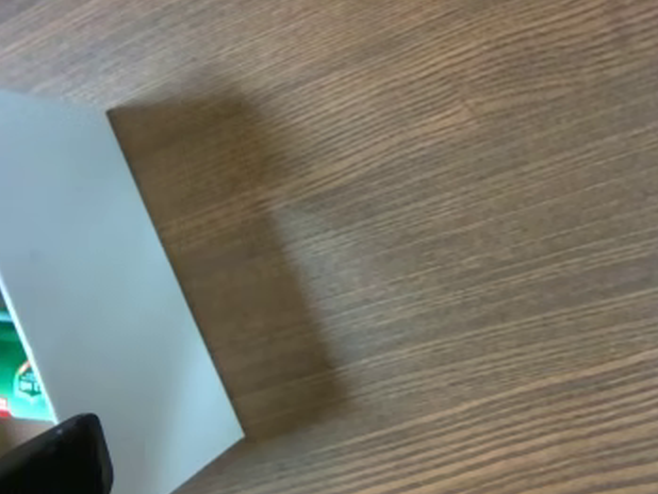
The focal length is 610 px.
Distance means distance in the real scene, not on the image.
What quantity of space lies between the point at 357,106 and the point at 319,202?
0.164 ft

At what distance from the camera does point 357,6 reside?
0.950 feet

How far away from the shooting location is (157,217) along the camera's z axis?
33.3 cm

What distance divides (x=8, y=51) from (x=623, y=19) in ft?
1.06

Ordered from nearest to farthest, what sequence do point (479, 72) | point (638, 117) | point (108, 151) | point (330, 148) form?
point (638, 117) < point (479, 72) < point (330, 148) < point (108, 151)

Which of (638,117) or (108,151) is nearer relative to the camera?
(638,117)

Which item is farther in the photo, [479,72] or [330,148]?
[330,148]

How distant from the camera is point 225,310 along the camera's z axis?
1.061ft

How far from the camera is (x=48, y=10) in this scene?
34.8 cm

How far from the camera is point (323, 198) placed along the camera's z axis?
0.30 meters

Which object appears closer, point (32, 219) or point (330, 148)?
point (32, 219)

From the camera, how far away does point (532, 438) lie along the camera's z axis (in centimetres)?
27.5

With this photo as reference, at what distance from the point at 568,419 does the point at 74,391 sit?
0.669 ft

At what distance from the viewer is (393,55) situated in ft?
0.94

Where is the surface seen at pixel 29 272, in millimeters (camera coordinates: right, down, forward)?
(-110, 9, 246)

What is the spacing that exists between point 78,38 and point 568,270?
281 millimetres

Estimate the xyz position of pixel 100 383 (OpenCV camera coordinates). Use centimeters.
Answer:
(-8.6, 5.2, 25.2)

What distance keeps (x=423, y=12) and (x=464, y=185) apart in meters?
0.08

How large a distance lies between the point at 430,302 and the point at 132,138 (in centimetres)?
17.8

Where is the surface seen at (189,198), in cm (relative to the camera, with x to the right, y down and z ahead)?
(-7.0, -2.5, 32.6)

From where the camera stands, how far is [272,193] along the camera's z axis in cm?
31.0

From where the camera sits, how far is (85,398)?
0.24 metres

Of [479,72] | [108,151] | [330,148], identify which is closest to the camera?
[479,72]
